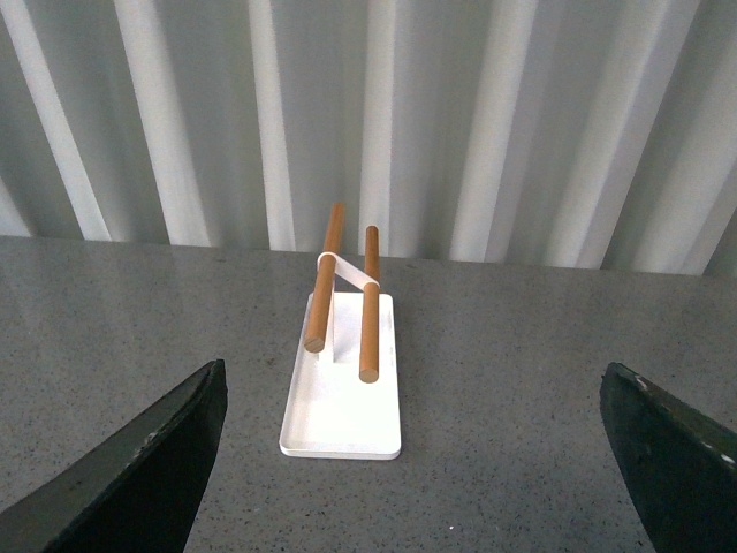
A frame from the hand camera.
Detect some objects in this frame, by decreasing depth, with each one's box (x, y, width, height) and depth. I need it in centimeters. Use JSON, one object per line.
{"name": "white tray", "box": [280, 293, 121, 167], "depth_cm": 43.7}
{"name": "brown wooden rod", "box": [359, 226, 21, 158], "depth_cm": 34.3}
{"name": "brown wooden rod", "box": [304, 203, 40, 150], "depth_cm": 32.2}

